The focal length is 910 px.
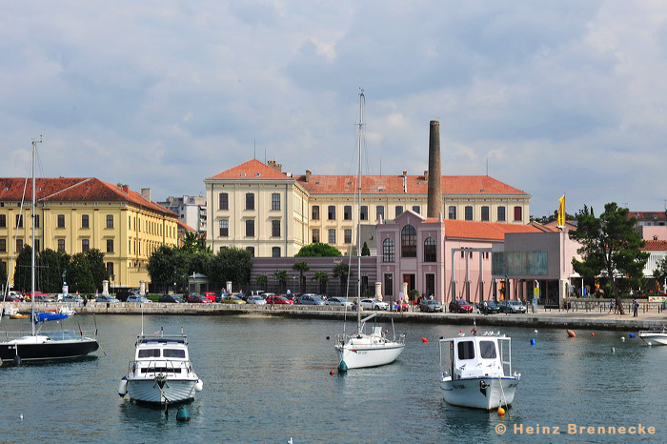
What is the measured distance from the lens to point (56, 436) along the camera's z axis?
32719 mm

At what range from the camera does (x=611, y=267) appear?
78.3 meters

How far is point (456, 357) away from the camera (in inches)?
1470

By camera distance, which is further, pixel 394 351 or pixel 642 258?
pixel 642 258

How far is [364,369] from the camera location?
49156mm

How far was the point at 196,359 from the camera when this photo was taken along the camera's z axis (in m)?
53.5

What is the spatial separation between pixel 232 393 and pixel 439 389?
9.60m

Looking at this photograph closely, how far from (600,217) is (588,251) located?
3138 millimetres

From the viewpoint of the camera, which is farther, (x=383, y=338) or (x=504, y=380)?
(x=383, y=338)

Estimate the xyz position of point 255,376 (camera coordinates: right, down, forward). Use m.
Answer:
(-4.00, 7.97, 46.81)

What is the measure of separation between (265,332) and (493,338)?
37862mm

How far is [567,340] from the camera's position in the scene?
6462 centimetres

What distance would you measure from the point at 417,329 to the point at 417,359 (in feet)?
67.5

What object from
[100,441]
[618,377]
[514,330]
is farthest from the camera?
[514,330]

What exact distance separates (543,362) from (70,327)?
4478 centimetres

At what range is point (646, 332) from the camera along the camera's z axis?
63.2 metres

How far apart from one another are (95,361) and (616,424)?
102ft

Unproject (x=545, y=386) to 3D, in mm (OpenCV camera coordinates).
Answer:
(10117, 7843, 43406)

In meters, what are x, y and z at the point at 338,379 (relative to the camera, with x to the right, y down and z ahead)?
(0.26, 7.95, 45.84)

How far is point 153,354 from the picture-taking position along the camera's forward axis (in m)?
38.8

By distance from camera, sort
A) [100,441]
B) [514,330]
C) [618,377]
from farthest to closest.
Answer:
[514,330] > [618,377] > [100,441]

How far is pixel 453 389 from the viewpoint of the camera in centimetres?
3684

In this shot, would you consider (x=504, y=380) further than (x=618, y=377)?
No
